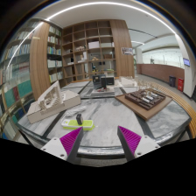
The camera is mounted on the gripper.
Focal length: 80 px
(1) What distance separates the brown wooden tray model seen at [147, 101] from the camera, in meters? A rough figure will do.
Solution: 0.54 m.
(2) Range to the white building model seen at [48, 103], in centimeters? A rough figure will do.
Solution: 60 cm.
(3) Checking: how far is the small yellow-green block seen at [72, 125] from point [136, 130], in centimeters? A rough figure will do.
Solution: 36 cm.
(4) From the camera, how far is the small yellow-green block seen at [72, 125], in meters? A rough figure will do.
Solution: 0.40 m.
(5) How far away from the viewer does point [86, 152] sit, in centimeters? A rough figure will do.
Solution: 26 cm.
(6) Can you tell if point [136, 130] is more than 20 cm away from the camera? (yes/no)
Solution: Yes.
